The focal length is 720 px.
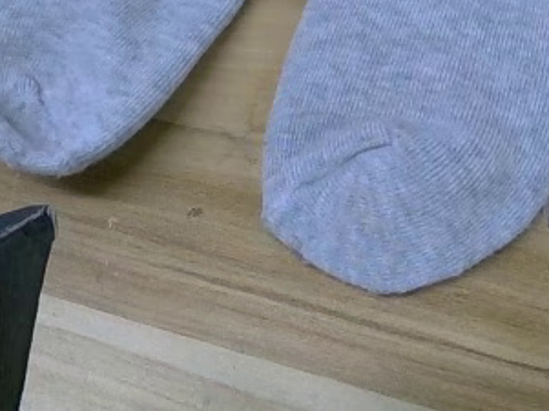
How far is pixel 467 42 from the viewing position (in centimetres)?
20.0

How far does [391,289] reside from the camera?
0.596 ft

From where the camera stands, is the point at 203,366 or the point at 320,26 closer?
the point at 203,366

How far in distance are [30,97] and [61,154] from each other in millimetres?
29

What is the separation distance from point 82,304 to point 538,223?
12.1 centimetres

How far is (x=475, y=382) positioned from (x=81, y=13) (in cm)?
15.4

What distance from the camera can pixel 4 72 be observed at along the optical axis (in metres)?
0.210

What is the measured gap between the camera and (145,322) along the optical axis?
0.621ft

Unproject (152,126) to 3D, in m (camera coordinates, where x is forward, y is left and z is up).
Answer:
(0.209, 0.036, 0.023)

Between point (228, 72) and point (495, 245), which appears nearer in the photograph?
point (495, 245)

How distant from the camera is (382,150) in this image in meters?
0.193

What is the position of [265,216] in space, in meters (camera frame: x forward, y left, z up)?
(0.192, 0.003, -0.003)

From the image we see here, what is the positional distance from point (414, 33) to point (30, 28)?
117mm

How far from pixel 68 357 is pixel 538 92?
144 mm

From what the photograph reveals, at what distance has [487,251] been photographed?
0.596 ft

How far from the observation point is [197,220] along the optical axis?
197mm

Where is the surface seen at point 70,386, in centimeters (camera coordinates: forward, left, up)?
(18.6, 5.3, -4.6)

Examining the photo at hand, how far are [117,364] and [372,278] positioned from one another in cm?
6.9

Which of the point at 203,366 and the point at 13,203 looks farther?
the point at 13,203

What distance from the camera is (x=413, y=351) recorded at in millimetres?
177

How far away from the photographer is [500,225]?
18.3 cm
